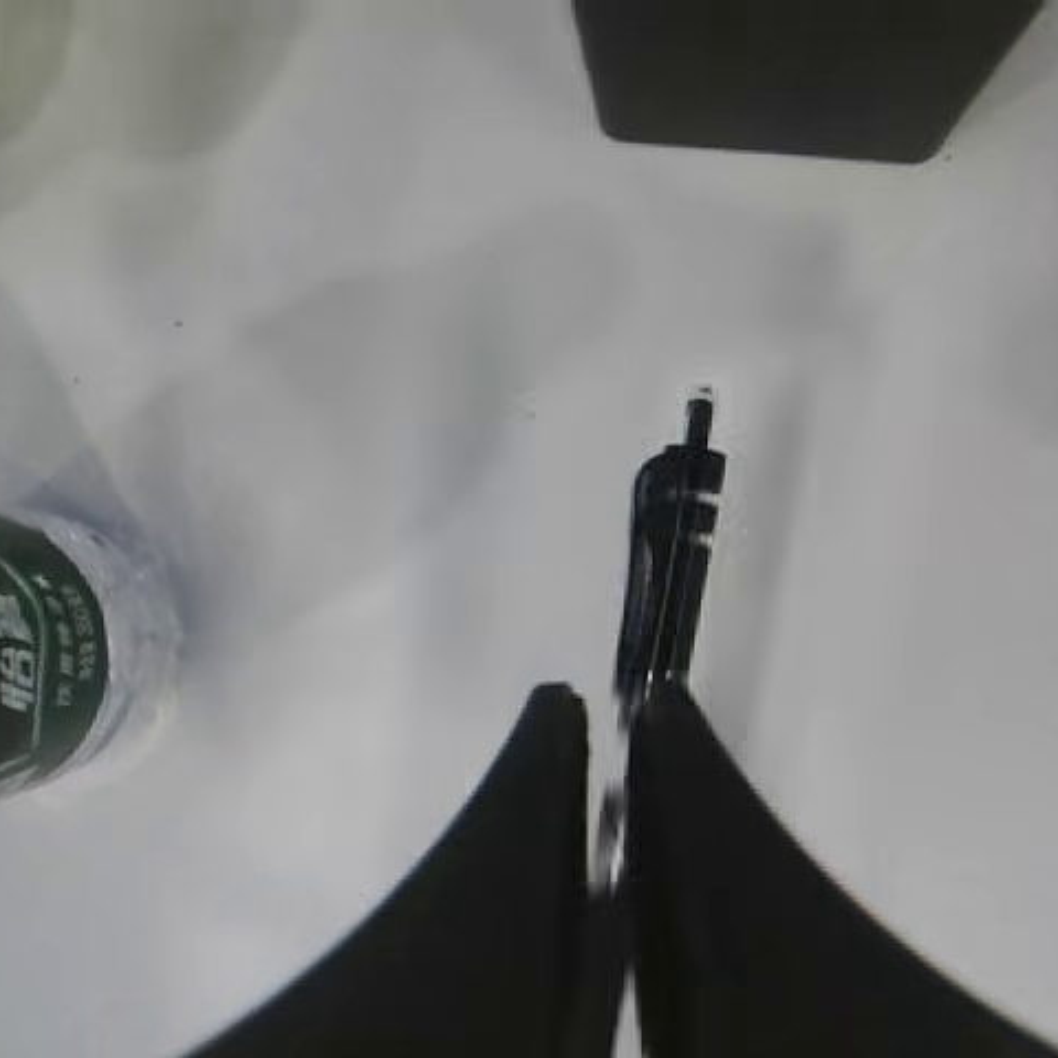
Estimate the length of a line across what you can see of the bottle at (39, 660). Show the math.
True span ≈ 5.7 cm
Edges: (39, 514), (39, 783)
Span in pixels = 783 − 514 = 269 px
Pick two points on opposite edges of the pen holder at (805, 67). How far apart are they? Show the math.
True span ≈ 7.2 cm
Edges: (591, 82), (986, 82)
Span in pixels = 986 − 591 = 395 px
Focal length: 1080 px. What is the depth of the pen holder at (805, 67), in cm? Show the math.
Depth = focal length × true span ÷ span in pixels = 1080 × 7.2 ÷ 395 = 19.7 cm
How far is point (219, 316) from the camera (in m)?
0.25
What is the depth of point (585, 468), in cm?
24.4
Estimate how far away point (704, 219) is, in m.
0.24
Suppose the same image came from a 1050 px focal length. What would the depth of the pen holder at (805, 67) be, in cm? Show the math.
Depth = focal length × true span ÷ span in pixels = 1050 × 7.2 ÷ 395 = 19.1 cm
